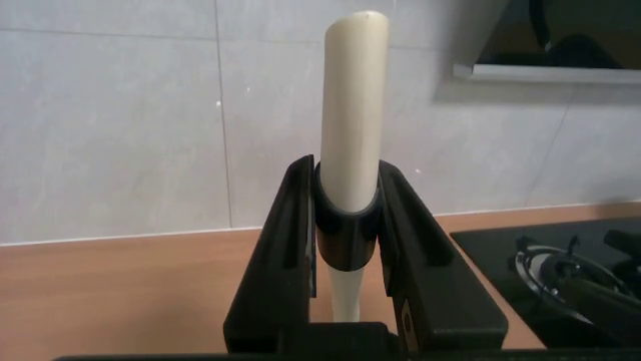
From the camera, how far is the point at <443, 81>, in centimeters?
roughly 67.2 centimeters

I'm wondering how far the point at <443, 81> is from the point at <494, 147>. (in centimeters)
roughly 24.3 centimeters

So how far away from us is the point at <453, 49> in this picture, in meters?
roughly 0.643 meters

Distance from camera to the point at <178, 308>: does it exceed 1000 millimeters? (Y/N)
N

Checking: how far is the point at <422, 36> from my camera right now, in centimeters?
roughly 61.8 centimeters

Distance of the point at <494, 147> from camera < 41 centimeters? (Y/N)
N

